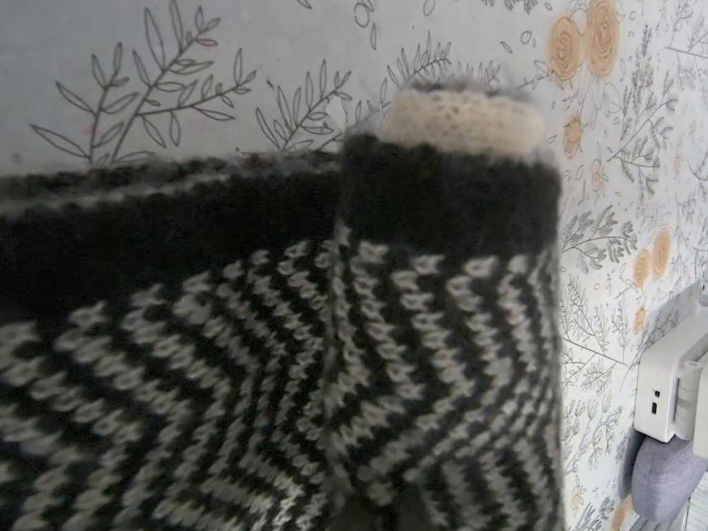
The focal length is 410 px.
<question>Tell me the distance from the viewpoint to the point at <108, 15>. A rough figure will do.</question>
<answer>88 mm</answer>
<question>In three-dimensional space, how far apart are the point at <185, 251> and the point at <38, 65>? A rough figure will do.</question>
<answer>42 mm</answer>
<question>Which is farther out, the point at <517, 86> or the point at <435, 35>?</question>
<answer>The point at <517, 86></answer>
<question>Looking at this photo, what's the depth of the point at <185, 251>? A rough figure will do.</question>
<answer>88 mm</answer>
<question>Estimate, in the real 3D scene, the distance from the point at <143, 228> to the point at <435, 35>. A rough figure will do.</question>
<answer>113 mm</answer>
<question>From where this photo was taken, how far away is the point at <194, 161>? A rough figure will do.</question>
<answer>101 mm</answer>
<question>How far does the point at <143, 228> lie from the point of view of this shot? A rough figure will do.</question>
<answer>84 mm</answer>
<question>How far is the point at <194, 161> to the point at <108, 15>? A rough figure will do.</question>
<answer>31 mm</answer>
